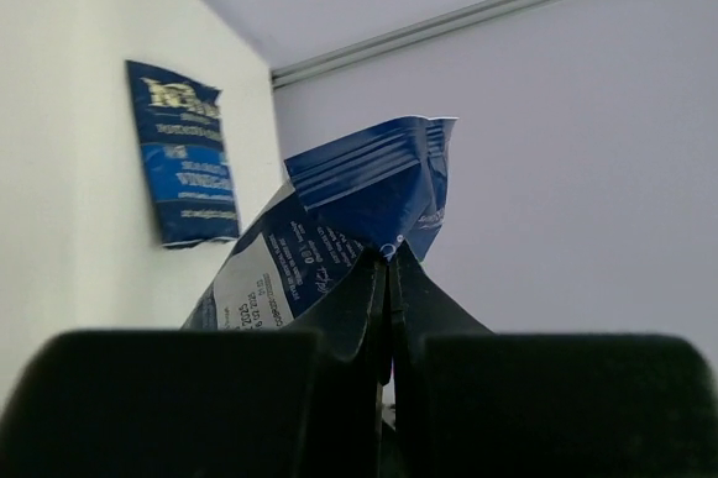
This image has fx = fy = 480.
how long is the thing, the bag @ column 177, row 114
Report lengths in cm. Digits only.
20.9

